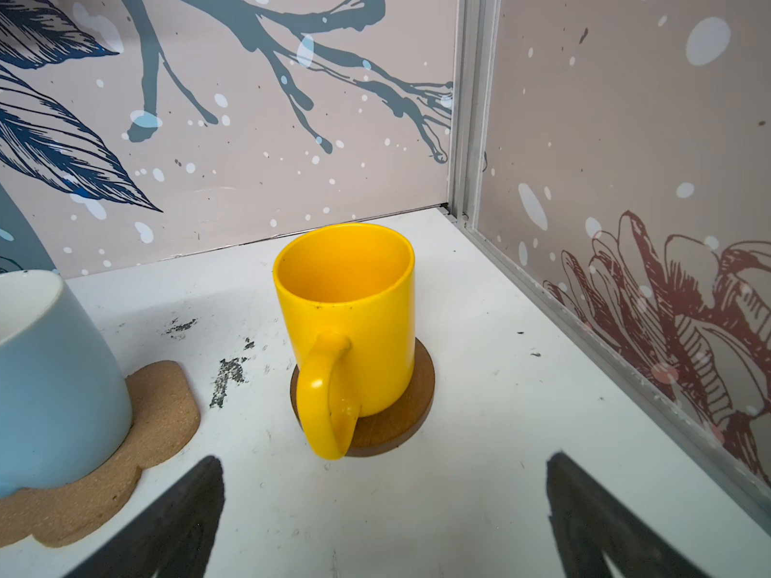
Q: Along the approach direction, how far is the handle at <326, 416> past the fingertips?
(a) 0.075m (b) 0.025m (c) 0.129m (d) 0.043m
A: d
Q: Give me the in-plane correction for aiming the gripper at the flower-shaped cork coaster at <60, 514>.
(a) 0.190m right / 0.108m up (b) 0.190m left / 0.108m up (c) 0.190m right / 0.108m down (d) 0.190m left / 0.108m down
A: d
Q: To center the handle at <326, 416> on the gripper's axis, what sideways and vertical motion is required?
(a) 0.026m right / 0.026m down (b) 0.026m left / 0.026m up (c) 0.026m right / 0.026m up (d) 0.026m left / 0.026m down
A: d
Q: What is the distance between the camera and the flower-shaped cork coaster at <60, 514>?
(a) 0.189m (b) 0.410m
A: a
